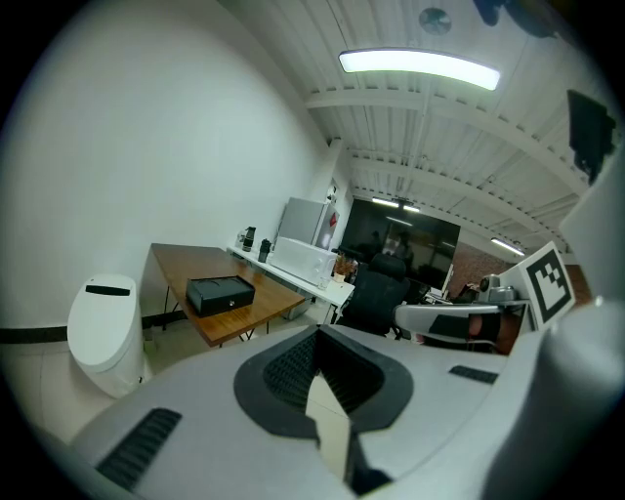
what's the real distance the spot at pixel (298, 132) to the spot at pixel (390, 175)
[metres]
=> It comes to 2.169 m.
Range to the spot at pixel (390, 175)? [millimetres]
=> Looks like 2747 mm.
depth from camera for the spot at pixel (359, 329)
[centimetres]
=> Its depth is about 116.7 cm.
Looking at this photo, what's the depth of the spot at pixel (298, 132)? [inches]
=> Its depth is about 60.4 in.
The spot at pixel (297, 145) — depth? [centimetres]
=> Depth: 161.5 cm.
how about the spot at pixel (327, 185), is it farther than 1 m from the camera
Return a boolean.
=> true
